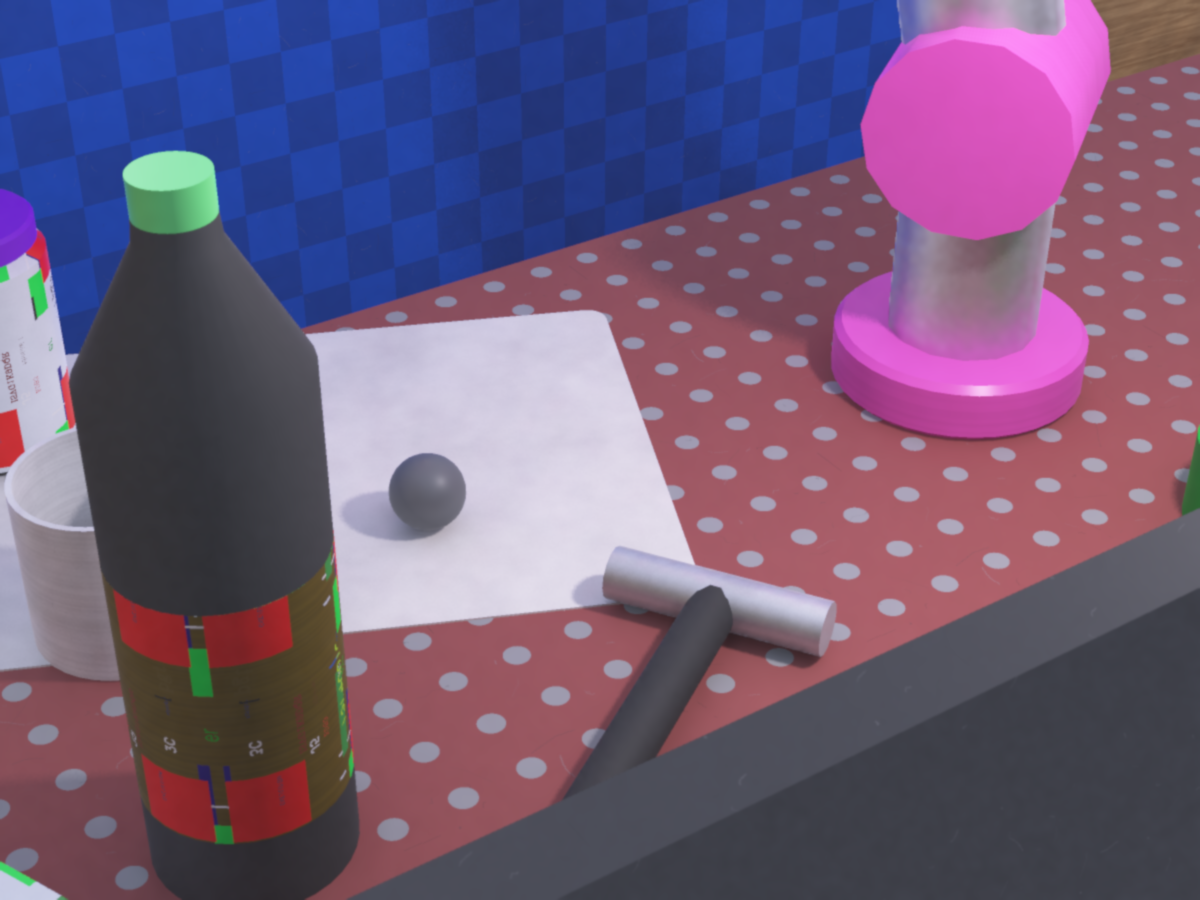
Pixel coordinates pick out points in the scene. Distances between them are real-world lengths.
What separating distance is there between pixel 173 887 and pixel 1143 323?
0.686 meters

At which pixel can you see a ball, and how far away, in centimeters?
(427,491), 98.5 centimeters

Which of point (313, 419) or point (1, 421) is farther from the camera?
point (1, 421)

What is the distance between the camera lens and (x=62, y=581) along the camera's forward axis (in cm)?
88.3

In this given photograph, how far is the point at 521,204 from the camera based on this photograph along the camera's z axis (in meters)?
1.611

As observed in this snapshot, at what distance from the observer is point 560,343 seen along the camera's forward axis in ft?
3.826

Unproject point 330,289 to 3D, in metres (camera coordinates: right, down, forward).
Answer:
(-0.212, -0.126, 1.545)

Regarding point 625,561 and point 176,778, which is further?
point 625,561

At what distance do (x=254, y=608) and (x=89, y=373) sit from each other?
10.4 cm

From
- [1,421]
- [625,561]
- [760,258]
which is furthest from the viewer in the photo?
[760,258]

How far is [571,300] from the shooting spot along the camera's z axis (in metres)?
1.211

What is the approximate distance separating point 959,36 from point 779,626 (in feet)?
1.010

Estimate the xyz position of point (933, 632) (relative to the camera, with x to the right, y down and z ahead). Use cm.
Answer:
(6.8, 3.7, 40.2)

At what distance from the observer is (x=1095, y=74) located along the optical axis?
3.383ft

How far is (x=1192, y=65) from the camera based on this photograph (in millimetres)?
1517

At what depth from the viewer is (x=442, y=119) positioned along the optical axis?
1.527 m

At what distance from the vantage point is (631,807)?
0.360 metres

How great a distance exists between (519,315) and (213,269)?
538 millimetres
